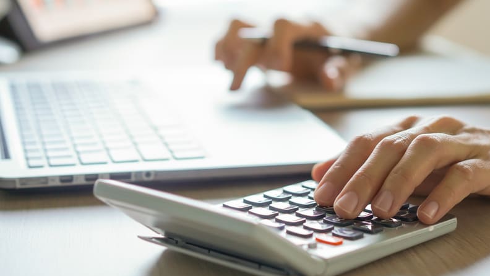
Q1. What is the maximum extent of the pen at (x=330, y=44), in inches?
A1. I make the pen at (x=330, y=44) about 5.0 in.

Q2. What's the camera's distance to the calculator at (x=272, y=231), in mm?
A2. Its depth is about 477 mm.

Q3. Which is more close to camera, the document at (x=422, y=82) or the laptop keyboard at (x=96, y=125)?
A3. Closer: the laptop keyboard

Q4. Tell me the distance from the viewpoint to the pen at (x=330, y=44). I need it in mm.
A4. 798 mm or so.

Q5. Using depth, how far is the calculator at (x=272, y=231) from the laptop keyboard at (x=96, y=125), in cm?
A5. I get 19.8 cm.

